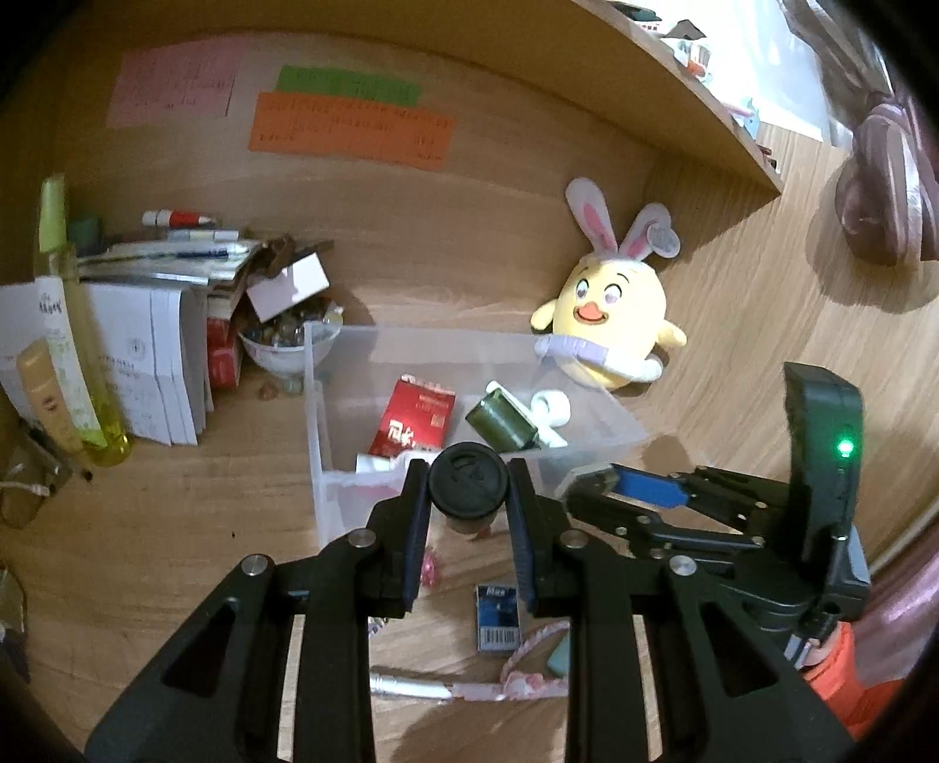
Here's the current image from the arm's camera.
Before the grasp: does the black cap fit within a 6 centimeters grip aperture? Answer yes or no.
yes
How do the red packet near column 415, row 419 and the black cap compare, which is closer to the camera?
the black cap
